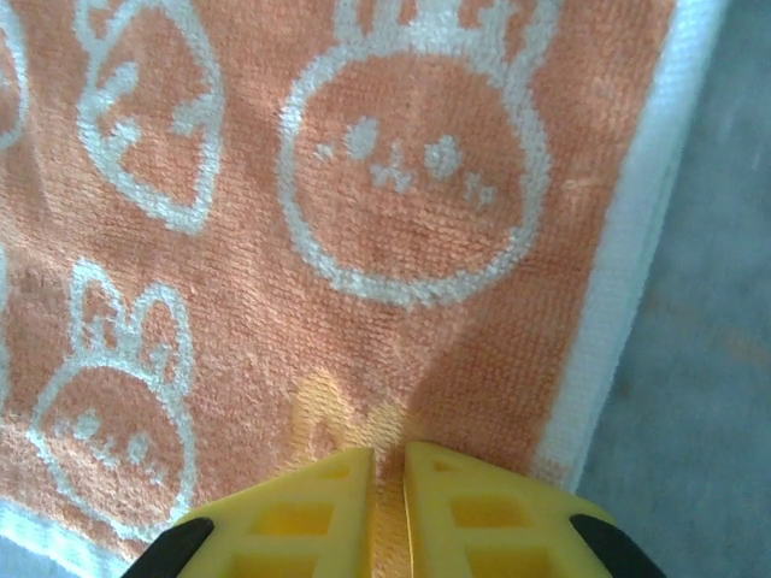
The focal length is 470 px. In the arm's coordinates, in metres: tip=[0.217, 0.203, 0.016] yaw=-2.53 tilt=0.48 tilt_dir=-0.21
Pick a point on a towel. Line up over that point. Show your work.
Towel: at (306, 229)
Where the gripper would land: (392, 467)
Error right in the image ≈ -0.017 m
Error up in the image ≈ 0.047 m
Image right, in the arm's axes = (cos(yaw), sin(yaw)) = (cos(-2.53), sin(-2.53)) = (-0.819, -0.574)
Image up, in the arm's axes = (-sin(yaw), cos(yaw)) = (0.574, -0.819)
Move = error right · image right + error up · image up = -0.017 · (-0.819, -0.574) + 0.047 · (0.574, -0.819) = (0.041, -0.029) m
Goal = tip + move = (0.217, 0.203) + (0.041, -0.029) = (0.258, 0.174) m
Length of the move = √(0.041² + (-0.029)²) = 0.050 m
Lined up already (within 0.02 m)? 0.050 ≥ 0.02, so no
